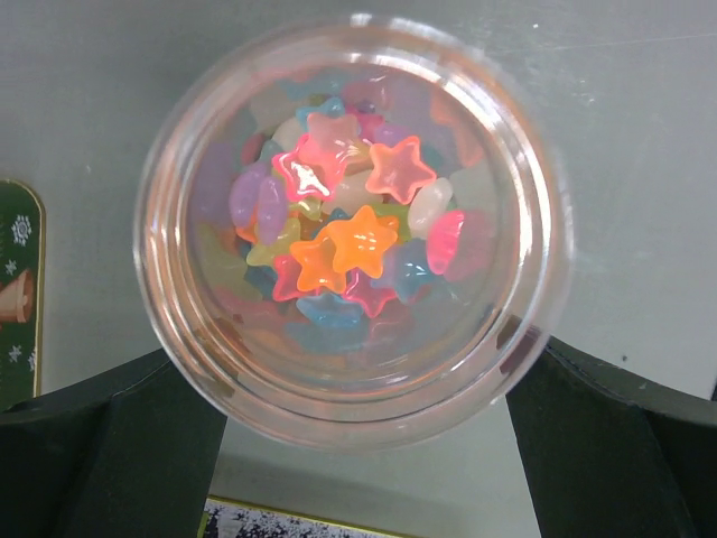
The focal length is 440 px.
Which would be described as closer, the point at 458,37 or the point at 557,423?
the point at 557,423

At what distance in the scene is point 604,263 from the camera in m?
0.20

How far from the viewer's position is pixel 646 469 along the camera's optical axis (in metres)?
0.07

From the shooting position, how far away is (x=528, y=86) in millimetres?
183

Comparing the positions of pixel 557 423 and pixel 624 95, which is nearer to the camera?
pixel 557 423

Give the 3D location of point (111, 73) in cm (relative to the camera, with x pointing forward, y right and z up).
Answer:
(16.9, -9.9, 7.7)

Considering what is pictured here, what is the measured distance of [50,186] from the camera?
0.18 metres

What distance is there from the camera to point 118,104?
0.17 metres

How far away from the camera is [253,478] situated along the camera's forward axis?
20.8 centimetres

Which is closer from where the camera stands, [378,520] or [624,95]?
[624,95]

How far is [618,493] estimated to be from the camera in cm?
7.6

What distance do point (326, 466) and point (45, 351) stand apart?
13.6 cm

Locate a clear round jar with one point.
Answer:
[352,223]

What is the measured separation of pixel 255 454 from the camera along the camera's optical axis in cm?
20.6

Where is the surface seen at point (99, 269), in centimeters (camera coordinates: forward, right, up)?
(18.4, -11.2, 0.0)

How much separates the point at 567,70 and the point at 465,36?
0.151 ft

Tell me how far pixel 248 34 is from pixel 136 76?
4.7 cm

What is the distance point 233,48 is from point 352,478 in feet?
0.65
